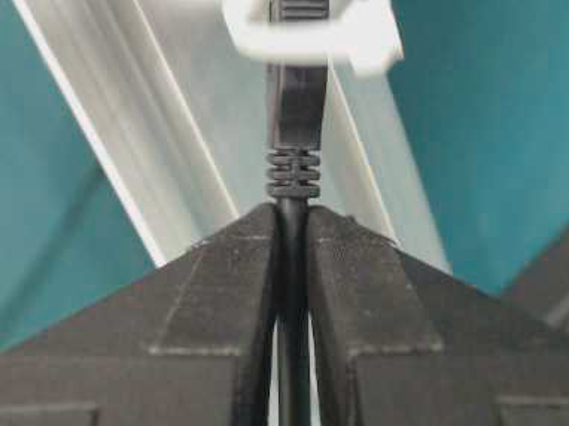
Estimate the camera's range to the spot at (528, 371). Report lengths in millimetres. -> 80 mm.
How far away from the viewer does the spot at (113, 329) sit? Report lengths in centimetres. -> 9.3 cm.
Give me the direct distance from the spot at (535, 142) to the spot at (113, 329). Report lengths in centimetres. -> 18.8 cm.
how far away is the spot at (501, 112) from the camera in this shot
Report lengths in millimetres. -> 251 mm.
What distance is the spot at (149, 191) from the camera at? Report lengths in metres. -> 0.188 m.
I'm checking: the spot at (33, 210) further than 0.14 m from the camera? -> Yes.
